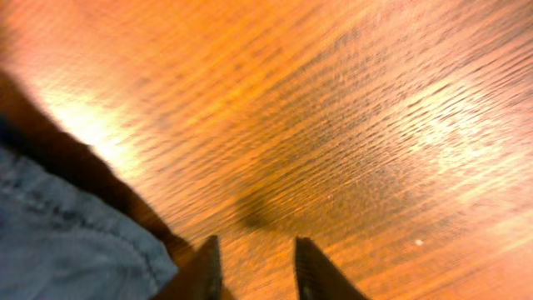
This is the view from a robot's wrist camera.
tcp to the denim at (80, 254) along the approach axis, how far
(in mm) Tell me briefly. -> 11 mm in the pointing direction.
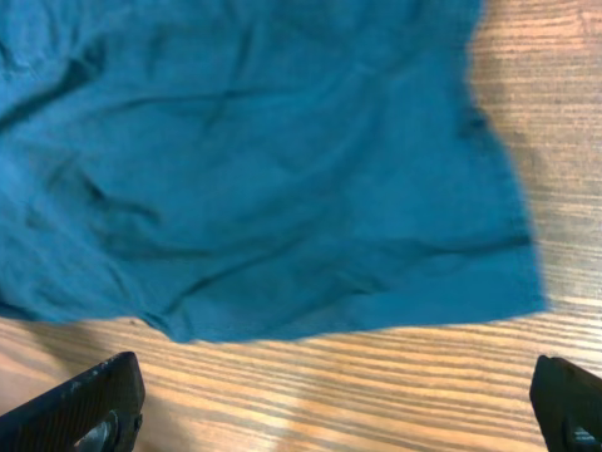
tcp to the cloth at (231, 177) along the approach axis, how far
(in mm) Tell me briefly. -> 165 mm in the pointing direction.
